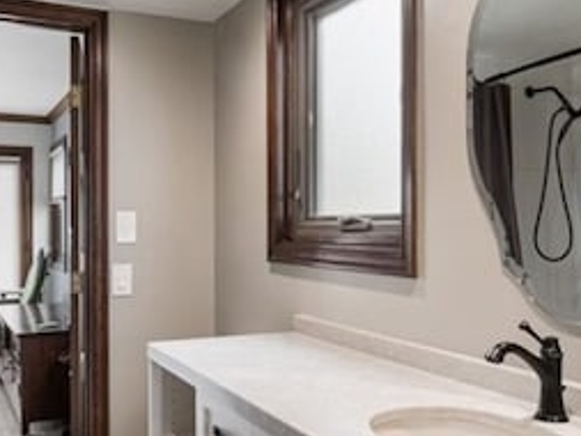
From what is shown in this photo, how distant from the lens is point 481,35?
163 cm

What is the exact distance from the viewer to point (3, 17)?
284cm

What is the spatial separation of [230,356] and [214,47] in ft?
5.32

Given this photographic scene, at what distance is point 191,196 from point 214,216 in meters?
0.13

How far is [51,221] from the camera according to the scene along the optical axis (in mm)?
6785

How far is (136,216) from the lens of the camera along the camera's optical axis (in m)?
2.97

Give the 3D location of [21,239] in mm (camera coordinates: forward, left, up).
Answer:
(7048, 2625, -224)

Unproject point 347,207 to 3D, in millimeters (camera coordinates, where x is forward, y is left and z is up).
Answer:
(2265, -181, 29)

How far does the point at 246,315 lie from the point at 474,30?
1531mm

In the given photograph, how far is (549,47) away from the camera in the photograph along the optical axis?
148 cm

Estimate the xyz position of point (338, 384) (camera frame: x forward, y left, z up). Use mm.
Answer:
(1652, -112, -389)

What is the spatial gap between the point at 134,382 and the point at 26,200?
4.65 m

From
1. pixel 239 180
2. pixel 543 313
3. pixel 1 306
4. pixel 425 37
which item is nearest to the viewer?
pixel 543 313

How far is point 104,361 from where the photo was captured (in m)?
2.88

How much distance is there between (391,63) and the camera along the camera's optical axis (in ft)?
6.77

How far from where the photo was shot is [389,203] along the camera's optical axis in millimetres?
2061

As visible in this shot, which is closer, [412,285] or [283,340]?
[412,285]

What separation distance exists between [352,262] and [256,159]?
2.58ft

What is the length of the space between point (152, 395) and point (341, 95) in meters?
1.10

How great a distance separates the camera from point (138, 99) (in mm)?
2989

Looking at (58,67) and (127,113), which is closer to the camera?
(127,113)

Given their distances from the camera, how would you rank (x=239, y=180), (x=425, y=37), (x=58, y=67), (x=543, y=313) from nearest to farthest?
(x=543, y=313) < (x=425, y=37) < (x=239, y=180) < (x=58, y=67)

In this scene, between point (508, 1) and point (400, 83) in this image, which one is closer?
point (508, 1)
